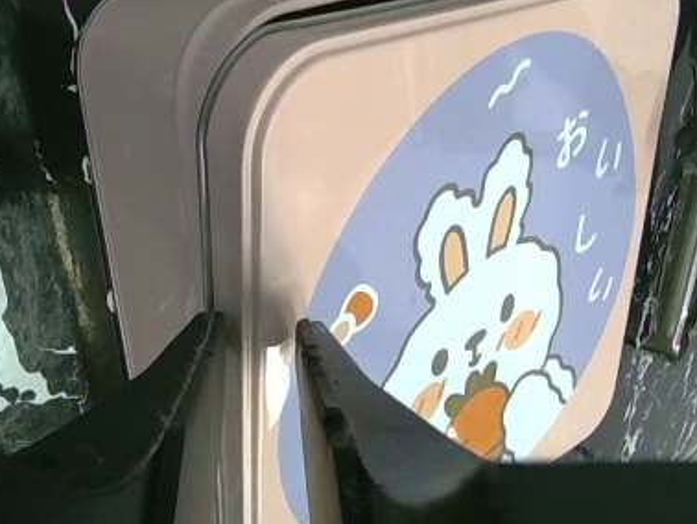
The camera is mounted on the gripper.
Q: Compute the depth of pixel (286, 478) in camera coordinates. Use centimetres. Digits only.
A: 17
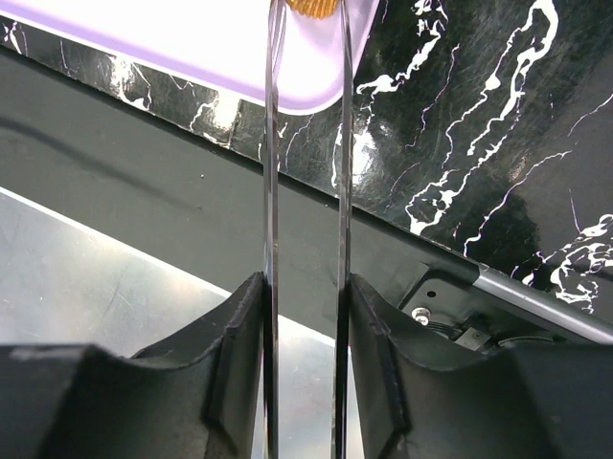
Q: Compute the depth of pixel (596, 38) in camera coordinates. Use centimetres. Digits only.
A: 18
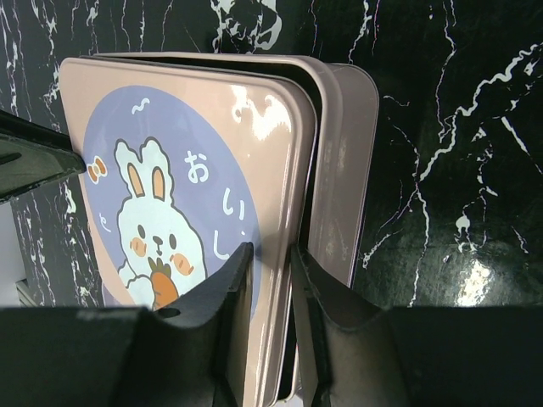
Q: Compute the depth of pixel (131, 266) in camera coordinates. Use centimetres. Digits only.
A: 23
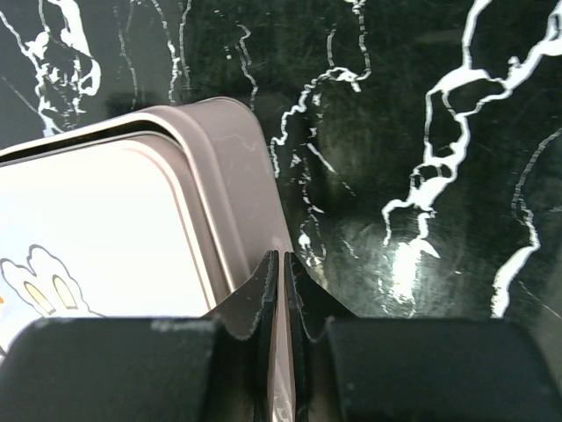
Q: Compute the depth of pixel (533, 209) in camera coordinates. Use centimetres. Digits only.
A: 14
